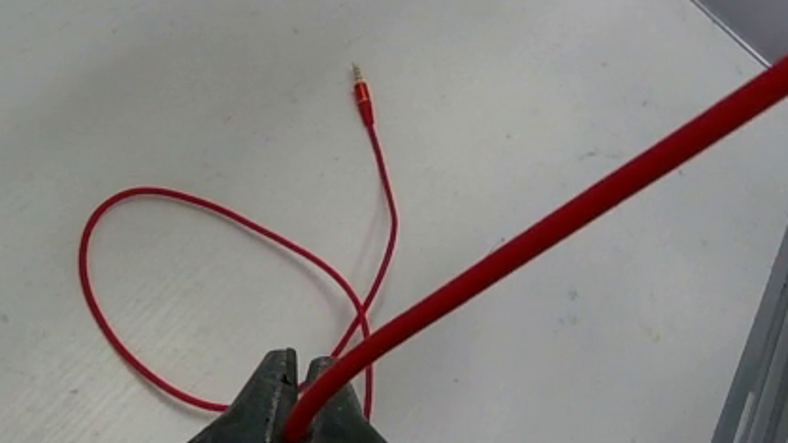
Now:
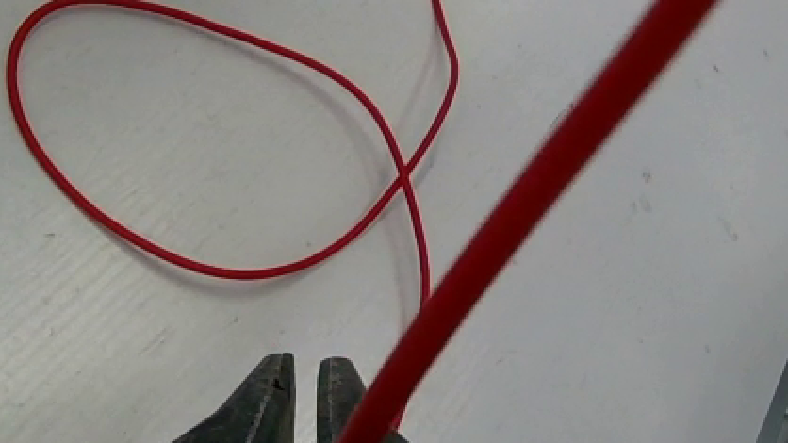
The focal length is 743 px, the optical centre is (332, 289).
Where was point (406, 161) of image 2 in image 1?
[361, 301]
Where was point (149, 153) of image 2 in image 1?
[149, 317]
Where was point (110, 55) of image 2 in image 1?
[116, 242]
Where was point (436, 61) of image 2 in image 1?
[381, 215]
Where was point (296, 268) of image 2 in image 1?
hidden
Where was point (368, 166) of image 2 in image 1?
[329, 310]
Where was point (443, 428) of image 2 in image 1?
out of view
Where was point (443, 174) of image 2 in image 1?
[391, 310]
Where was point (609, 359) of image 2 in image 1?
out of view
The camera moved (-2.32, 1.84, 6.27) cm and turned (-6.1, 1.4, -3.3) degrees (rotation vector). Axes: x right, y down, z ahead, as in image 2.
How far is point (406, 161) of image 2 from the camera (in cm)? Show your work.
Same point in image 1: (361, 301)
Lens distortion: small
Without the rotation = (361, 301) rotated by (6.1, -1.4, 3.3) degrees = (344, 223)
Shift in x = 344 - 406 = -62 px
Pixels from centre = 344 - 332 = 12 px
Depth = (focal length * move right - pixels from centre * move ahead) / shift = (743 * (-2.32) - 12 * 6.27) / (-62) = (-1723.76 - 75.24) / (-62) = -1799 / (-62) = 29.0 cm
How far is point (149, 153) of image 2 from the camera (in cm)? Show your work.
Same point in image 1: (149, 317)
Lens distortion: small
Without the rotation = (149, 317) rotated by (6.1, -1.4, 3.3) degrees = (130, 227)
Shift in y = 227 - 153 = 74 px
Pixels from centre = 227 - 289 = -62 px
Depth = (focal length * move down - pixels from centre * move ahead) / shift = (743 * 1.84 - (-62) * 6.27) / 74 = (1367.12 - (-388.74)) / 74 = 1755.86 / 74 = 23.7 cm
